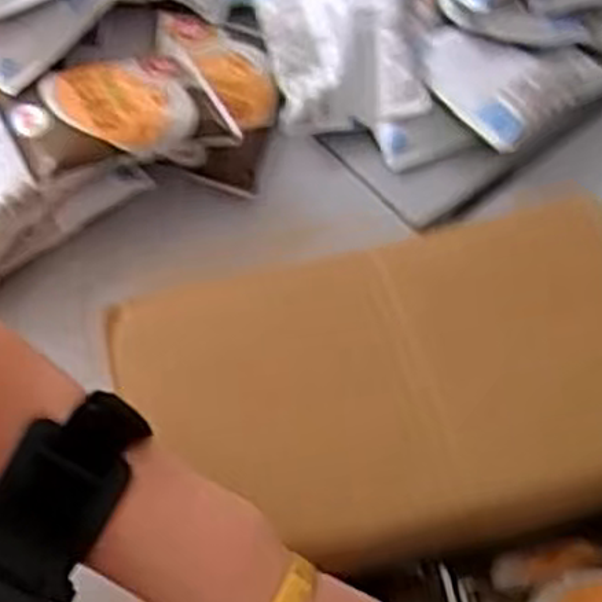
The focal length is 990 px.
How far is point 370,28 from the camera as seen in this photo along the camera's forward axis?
62.9 centimetres

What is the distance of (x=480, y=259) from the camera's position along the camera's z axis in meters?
0.490

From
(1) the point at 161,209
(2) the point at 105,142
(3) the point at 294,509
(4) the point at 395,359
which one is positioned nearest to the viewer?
(3) the point at 294,509

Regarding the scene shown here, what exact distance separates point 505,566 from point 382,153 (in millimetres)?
270

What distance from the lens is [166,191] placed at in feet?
2.000

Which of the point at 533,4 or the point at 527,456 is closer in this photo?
the point at 527,456

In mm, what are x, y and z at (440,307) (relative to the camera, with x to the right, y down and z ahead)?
(67, 3, 481)

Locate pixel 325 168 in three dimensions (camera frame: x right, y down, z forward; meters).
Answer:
(0.015, -0.085, 0.632)

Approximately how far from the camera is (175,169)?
606 mm

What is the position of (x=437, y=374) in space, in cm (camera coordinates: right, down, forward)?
(6.4, 3.4, 46.7)

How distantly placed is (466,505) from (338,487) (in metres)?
0.057

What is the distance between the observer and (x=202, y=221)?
62.0 cm

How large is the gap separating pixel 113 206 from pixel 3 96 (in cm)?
9.2

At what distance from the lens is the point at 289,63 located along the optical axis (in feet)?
2.109

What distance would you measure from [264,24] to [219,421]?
0.320 m

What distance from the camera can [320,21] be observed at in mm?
633

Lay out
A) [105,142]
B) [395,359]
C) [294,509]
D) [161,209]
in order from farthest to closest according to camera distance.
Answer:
[161,209] > [105,142] > [395,359] > [294,509]

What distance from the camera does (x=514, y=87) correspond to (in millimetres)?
632

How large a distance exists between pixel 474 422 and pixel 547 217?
112mm

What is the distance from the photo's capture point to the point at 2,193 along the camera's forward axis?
55.1 centimetres

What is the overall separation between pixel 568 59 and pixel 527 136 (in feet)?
0.230
